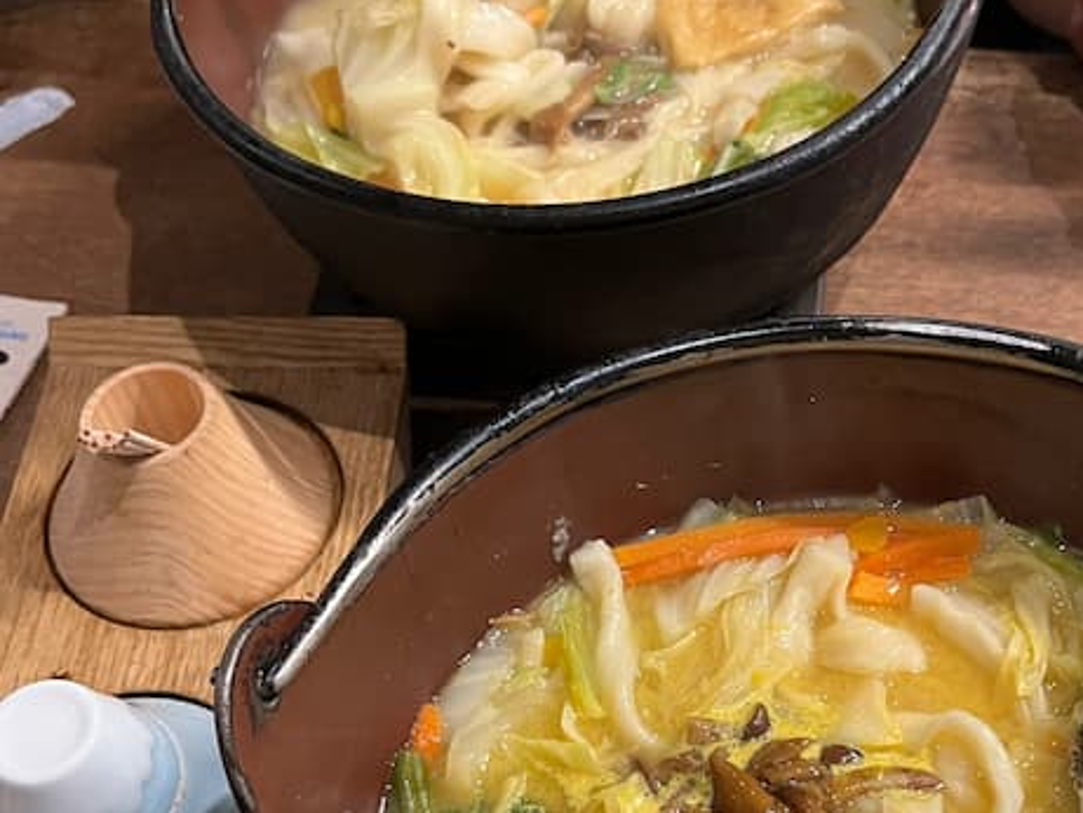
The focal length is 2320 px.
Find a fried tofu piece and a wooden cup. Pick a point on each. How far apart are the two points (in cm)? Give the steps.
Fried tofu piece: pixel (724, 3), depth ~ 66.3 cm
Wooden cup: pixel (186, 501), depth ~ 55.2 cm
Gap in the image plane ~ 19.8 cm
Depth gap = 66.3 - 55.2 = 11.1 cm
Straight-line distance = sqrt(gap in the image plane**2 + depth gap**2) = sqrt(19.8**2 + 11.1**2) = 22.7 cm
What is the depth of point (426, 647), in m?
0.53
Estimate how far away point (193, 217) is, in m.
0.67
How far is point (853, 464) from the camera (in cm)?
55.3
